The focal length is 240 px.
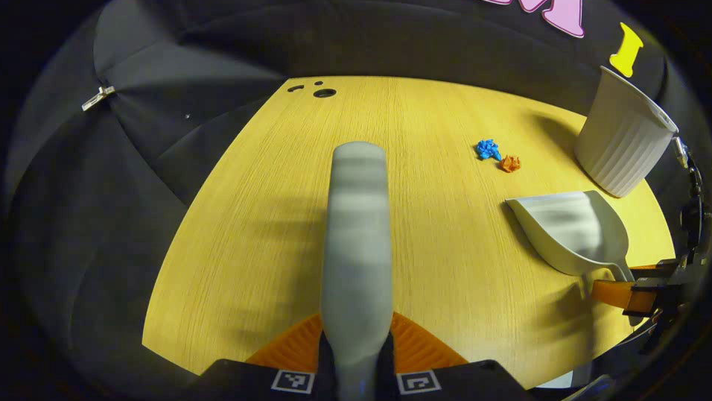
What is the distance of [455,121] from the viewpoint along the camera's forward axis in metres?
0.414

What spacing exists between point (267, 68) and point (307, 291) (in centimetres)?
60.5

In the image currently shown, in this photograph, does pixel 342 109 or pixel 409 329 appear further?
pixel 342 109

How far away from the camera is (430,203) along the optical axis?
0.290 meters

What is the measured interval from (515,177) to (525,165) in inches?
2.04

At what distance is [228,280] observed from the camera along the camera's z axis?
0.227 metres

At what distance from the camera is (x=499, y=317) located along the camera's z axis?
0.190 metres

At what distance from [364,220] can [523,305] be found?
232mm

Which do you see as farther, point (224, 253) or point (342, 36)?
point (342, 36)

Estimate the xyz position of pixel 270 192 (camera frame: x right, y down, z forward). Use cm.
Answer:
(-11.6, -1.3, 31.0)

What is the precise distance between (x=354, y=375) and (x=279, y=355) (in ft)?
0.118

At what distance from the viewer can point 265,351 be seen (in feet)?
0.273

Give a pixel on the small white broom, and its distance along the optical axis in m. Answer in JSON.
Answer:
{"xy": [357, 230], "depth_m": 0.119}

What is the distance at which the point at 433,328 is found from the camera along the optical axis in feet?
0.632

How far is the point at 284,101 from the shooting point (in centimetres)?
48.6

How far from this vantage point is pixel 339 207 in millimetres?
126

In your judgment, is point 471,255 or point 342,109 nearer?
point 471,255

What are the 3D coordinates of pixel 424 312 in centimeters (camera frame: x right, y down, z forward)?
(6.9, 12.5, 20.5)

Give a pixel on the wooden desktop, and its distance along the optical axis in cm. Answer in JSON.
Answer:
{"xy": [249, 230], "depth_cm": 27.2}
